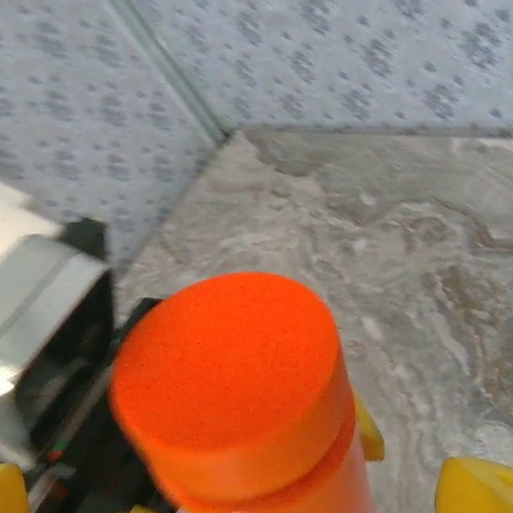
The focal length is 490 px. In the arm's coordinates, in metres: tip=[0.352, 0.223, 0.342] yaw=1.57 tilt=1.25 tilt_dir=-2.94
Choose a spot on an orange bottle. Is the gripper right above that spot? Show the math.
Orange bottle: at (234, 402)
Where the gripper would land: (231, 484)
Error right in the picture ≈ 0.006 m
Error up in the picture ≈ 0.011 m
Picture right, in the arm's axes = (cos(yaw), sin(yaw)) = (cos(1.57), sin(1.57)) = (0.001, 1.000)
Picture up, in the arm's axes = (-sin(yaw), cos(yaw)) = (-1.000, 0.001)
Move = error right × picture right + error up × picture up = 0.006 × (0.001, 1.000) + 0.011 × (-1.000, 0.001) = (-0.011, 0.006) m
Target = tip + move = (0.352, 0.223) + (-0.011, 0.006) = (0.341, 0.229) m
Distance to move = √((-0.011)² + 0.006²) = 0.013 m
Lined up (within 0.02 m)? 0.013 < 0.02, so yes
